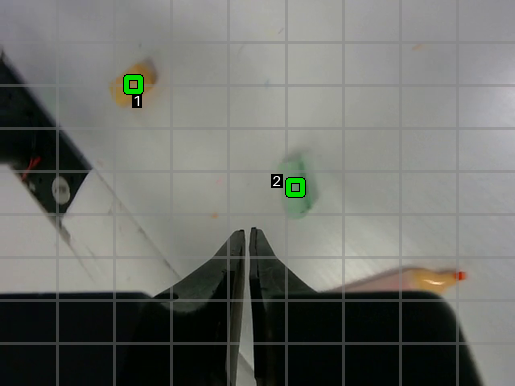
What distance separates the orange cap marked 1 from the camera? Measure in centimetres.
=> 28.0
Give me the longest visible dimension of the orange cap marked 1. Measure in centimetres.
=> 4.5
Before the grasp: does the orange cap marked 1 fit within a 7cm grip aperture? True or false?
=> True.
